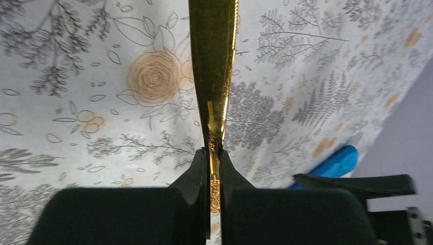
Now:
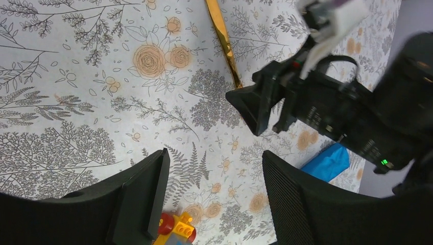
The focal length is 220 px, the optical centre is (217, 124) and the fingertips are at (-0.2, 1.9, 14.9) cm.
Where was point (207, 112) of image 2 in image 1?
[228, 138]
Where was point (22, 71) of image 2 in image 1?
out of view
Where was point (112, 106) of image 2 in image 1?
[90, 152]
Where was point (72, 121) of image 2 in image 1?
[19, 185]
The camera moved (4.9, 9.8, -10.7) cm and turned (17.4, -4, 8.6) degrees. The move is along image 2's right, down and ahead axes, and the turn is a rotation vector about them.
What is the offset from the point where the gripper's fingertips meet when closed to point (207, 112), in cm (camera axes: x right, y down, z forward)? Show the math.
In image 1: (228, 138)
Lens distortion: small
Corrected for the turn = (228, 138) rotated by (-17.4, 4, -8.6) degrees = (252, 205)
Disparity in y = 205 − 112 = 93 px
Pixels from centre = 205 − 124 = 81 px
Depth = (focal length × move down − pixels from centre × move ahead) ÷ disparity = (220 × 9.8 − 81 × (-10.7)) ÷ 93 = (2156 − (-866.7)) ÷ 93 = 3022.7 ÷ 93 = 32.5 cm
Right of the camera = (x − centre x) × depth ÷ focal length = (207 − 217) × 32.5 ÷ 220 = -1.5 cm
Down from the camera = (y − centre y) × depth ÷ focal length = (112 − 124) × 32.5 ÷ 220 = -1.8 cm
From the fingertips = (right, down, depth) − fingertips = (-1.5, -1.8, 32.5) − (-0.2, 1.9, 14.9) = (-1.3, -3.7, 17.6) cm
If I closed now, would that point be between the fingertips? no
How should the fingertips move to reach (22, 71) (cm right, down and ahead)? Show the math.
In image 1: out of view, so can't triangulate
Depth by eye ≈ 20.1 cm
Right of the camera ≈ -18.0 cm
Down from the camera ≈ -5.0 cm
From the fingertips = (right, down, depth) − fingertips = (-18.0, -5.0, 20.1) − (-0.2, 1.9, 14.9) = (-17.8, -6.9, 5.2) cm
If I closed now, would that point be between the fingertips? no
